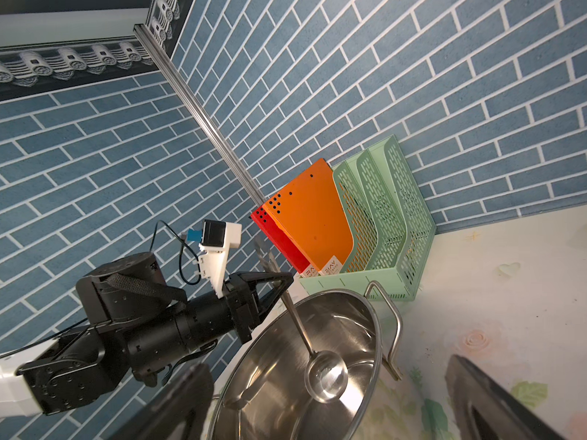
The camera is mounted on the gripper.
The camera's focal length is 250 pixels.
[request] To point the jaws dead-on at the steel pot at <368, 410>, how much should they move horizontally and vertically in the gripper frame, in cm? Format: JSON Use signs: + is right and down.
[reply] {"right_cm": 4.7, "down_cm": 18.2}
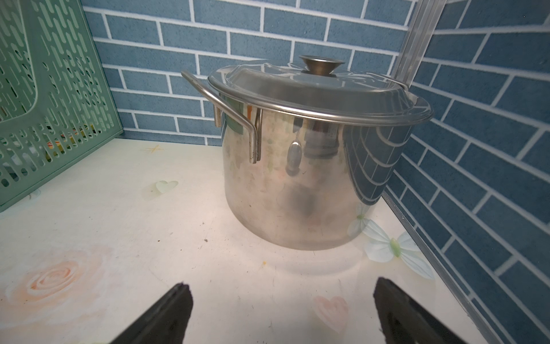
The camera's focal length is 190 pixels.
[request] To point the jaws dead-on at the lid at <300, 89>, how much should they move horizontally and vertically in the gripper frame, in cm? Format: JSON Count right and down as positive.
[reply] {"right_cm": 2.0, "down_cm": -7.7}
